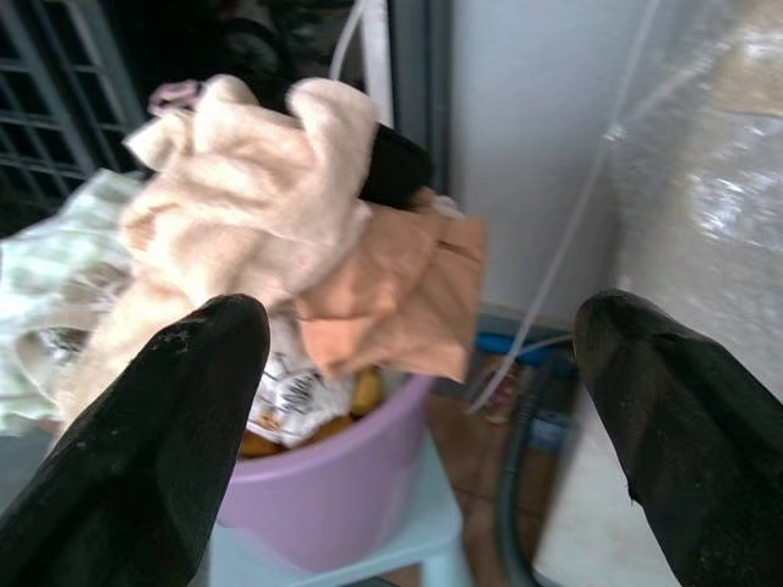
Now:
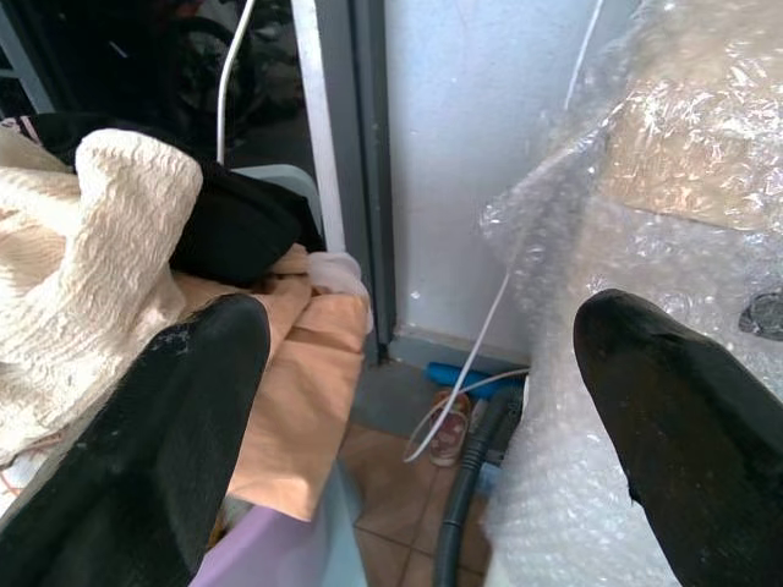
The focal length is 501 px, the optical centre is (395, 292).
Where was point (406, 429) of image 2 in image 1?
[462, 391]
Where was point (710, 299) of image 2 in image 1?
out of view
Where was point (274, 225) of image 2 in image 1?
[416, 162]
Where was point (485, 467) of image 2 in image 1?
[536, 424]
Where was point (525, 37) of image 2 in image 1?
[582, 23]
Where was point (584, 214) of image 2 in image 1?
[693, 122]
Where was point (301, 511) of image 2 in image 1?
[458, 373]
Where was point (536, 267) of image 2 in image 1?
[645, 175]
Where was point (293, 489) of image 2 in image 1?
[450, 355]
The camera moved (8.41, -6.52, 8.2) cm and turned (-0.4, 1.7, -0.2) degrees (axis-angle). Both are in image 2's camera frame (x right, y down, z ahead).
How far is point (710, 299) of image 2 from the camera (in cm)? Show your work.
Match in image 1: out of view, so can't triangulate
Depth by eye ≈ 17.7 cm
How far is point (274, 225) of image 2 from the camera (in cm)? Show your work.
Match in image 1: (416, 162)
Lens distortion: small
With the camera's turn undone = (416, 162) rotated by (0.4, -1.7, 0.2) degrees = (402, 158)
Shift in x = 402 − 274 = 128 px
Pixels from centre = 402 − 395 = 7 px
Depth = (focal length × move right − pixels from centre × move ahead) / shift = (501 × 8.41 − 7 × 8.2) / 128 = (4213.41 − 57.4) / 128 = 4156.01 / 128 = 32.5 cm
